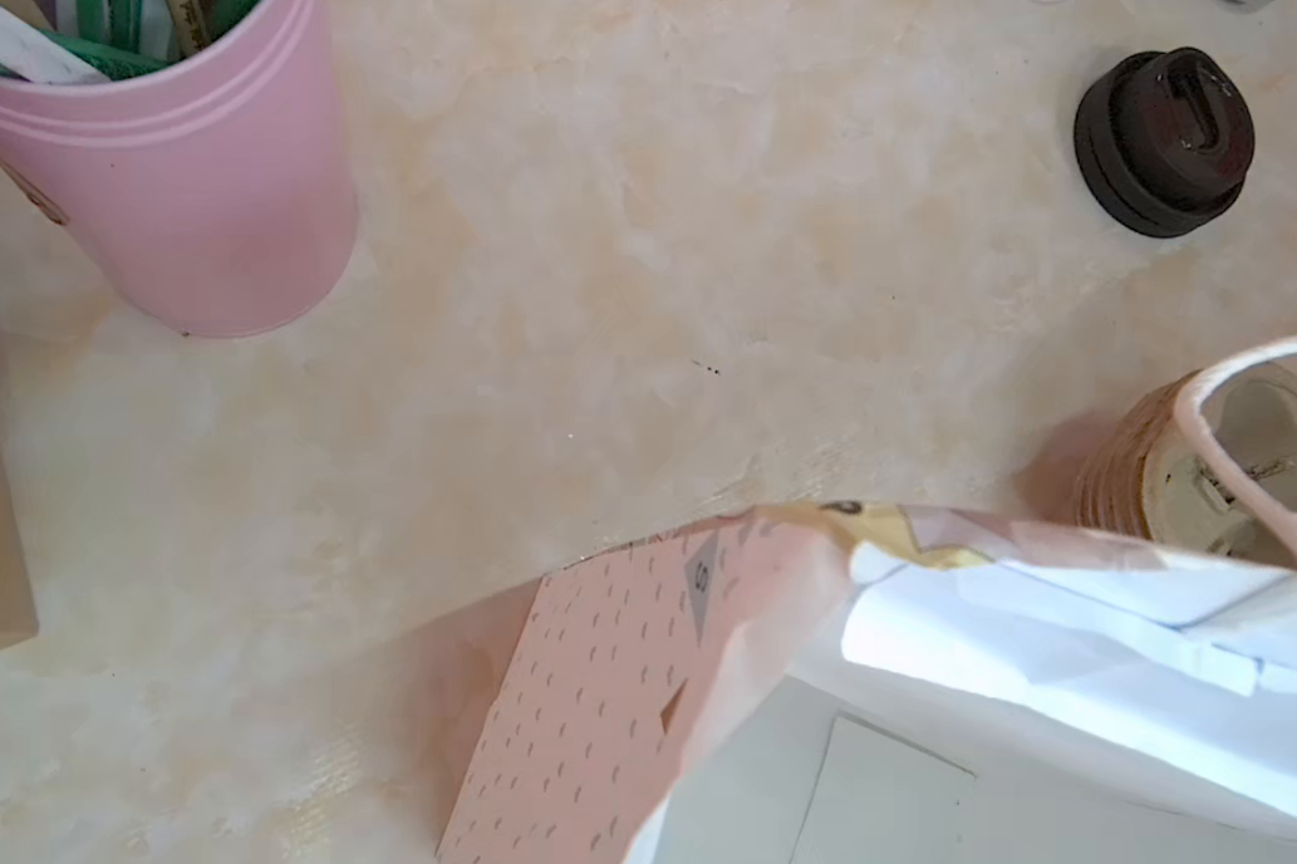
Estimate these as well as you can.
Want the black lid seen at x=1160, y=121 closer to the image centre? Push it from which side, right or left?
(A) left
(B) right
(B)
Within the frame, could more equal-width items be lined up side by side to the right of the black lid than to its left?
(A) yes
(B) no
(B)
